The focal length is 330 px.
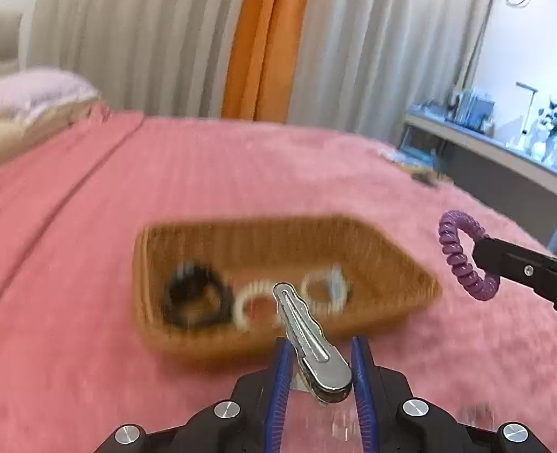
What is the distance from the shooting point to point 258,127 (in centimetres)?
136.3

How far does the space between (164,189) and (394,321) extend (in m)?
0.479

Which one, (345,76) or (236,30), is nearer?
(236,30)

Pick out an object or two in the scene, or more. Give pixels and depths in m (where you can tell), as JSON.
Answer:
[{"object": "brown wicker basket", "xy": [393, 262], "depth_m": 0.368}, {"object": "silver hair clip", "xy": [310, 340], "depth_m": 0.125}, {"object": "hair tie", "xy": [458, 255]}, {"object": "desk", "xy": [495, 152], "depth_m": 1.390}, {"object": "pink blanket", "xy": [29, 340]}, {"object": "black scrunchie", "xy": [195, 297], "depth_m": 0.302}]

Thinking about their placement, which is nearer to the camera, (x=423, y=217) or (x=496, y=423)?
(x=496, y=423)

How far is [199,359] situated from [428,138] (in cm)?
245.9

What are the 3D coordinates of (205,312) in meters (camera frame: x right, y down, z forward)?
(-0.068, 0.077, 0.290)

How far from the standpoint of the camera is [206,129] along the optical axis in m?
1.194

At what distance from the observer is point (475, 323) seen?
1.137ft

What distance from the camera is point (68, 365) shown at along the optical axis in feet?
0.743

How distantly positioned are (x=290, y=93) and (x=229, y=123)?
0.821 metres

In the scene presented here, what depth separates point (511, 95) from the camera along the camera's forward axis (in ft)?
5.718

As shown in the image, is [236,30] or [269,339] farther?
[236,30]

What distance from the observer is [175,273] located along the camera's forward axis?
11.38 inches

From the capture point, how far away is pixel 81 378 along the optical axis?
0.716 ft

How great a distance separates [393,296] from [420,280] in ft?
0.130

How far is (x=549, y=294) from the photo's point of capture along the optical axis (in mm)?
105

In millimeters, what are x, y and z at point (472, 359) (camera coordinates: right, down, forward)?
(208, 141, 291)
